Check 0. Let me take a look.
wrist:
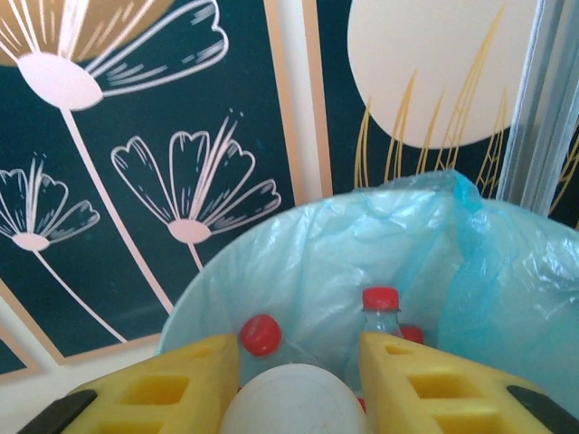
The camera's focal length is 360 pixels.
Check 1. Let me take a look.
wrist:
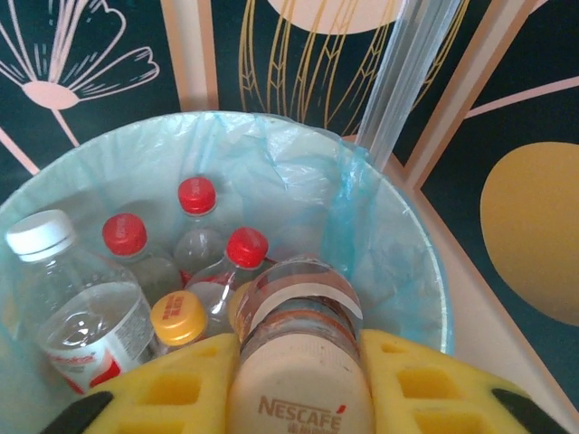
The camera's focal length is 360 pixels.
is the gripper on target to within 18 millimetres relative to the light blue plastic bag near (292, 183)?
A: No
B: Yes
A: No
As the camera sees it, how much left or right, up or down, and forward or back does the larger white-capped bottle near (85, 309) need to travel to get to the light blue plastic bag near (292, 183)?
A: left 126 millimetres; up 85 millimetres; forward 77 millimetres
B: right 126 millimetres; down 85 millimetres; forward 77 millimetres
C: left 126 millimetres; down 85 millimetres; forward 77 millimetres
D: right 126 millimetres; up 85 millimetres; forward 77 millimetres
D: right 126 millimetres; up 85 millimetres; forward 77 millimetres
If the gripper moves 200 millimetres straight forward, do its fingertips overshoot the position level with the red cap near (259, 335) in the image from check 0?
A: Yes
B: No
A: Yes
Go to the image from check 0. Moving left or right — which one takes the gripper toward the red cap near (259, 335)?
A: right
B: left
B: left
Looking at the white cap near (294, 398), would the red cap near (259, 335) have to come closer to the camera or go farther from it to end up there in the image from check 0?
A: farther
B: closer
B: closer
